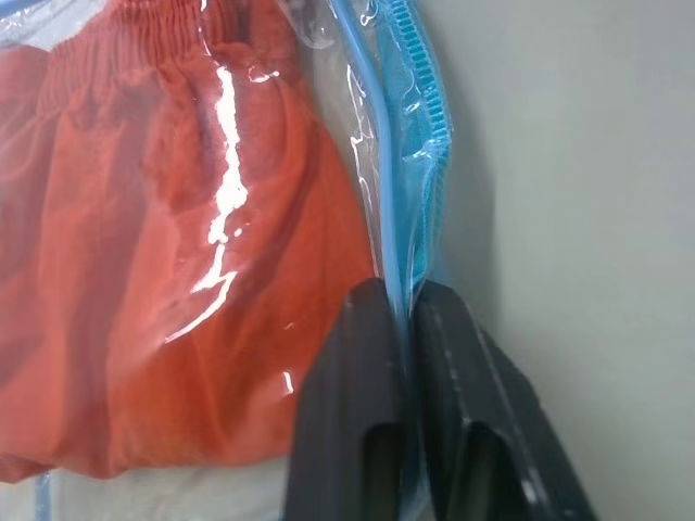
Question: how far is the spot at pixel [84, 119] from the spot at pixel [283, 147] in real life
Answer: about 3.2 inches

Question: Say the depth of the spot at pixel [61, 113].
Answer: about 6.0 inches

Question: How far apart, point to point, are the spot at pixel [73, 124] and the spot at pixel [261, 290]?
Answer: about 4.0 inches

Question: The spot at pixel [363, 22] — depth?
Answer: about 4.5 inches

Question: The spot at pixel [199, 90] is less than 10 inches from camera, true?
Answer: yes

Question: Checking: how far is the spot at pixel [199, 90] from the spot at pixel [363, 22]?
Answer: about 2.1 inches

